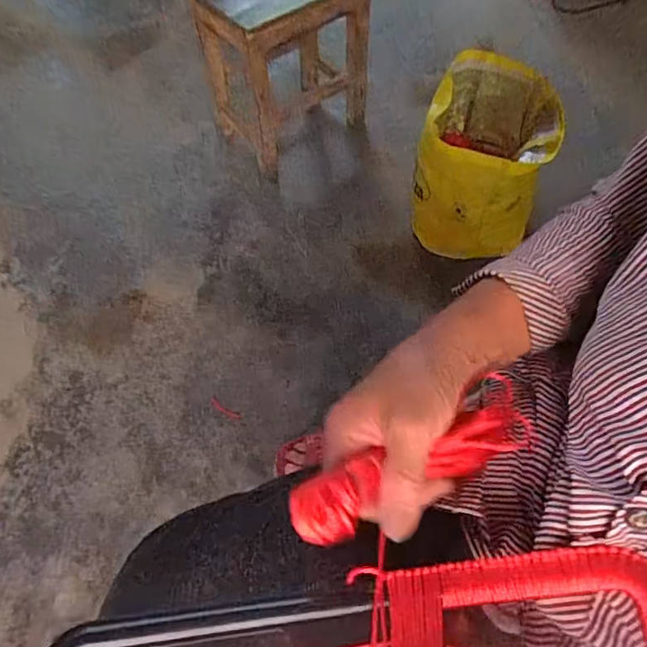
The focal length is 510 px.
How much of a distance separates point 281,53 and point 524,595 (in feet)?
3.809

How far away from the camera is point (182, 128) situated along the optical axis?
45.61 inches

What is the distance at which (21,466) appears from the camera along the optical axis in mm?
775

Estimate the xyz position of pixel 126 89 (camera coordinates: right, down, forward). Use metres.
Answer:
(-0.436, -0.521, 1.168)

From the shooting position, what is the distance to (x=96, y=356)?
881 millimetres

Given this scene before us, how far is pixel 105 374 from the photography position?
2.792 feet

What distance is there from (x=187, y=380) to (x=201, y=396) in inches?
1.46

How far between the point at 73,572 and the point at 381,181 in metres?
0.902

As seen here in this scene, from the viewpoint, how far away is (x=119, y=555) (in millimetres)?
700

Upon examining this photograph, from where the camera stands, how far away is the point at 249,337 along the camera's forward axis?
2.861ft

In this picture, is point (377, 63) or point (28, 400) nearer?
point (28, 400)

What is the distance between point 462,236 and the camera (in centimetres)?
88.9

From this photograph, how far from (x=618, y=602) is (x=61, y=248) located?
1.027 metres

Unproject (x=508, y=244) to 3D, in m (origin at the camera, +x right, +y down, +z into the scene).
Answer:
(0.347, -0.148, 0.929)

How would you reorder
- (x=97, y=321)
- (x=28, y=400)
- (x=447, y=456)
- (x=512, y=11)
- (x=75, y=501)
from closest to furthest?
(x=447, y=456) → (x=75, y=501) → (x=28, y=400) → (x=97, y=321) → (x=512, y=11)

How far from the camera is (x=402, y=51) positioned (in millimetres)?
1212

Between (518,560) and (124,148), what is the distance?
1.139m

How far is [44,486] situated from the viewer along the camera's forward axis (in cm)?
75.7

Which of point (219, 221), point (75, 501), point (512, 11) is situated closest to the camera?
point (75, 501)

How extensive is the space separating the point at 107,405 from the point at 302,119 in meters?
0.682

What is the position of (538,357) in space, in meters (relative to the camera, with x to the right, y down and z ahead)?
(0.165, 0.026, 0.377)

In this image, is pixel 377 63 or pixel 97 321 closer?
pixel 97 321

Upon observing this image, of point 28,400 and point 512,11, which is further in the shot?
point 512,11
